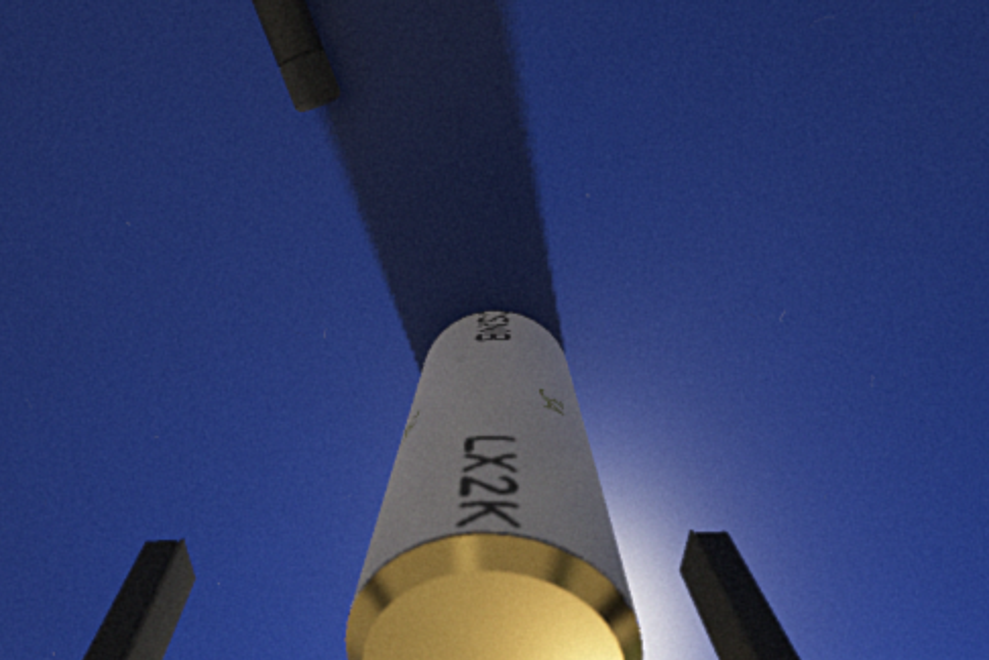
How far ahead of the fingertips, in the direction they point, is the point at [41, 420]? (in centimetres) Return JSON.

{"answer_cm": 13.2}

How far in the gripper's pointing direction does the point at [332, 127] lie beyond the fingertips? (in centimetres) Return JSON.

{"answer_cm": 13.4}

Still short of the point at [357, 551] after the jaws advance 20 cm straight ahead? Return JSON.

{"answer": false}

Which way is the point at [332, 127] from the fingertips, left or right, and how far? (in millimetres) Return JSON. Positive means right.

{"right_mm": -33}

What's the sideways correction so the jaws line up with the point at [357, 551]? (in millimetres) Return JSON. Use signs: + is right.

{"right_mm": -33}

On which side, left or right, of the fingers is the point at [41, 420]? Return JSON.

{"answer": "left"}

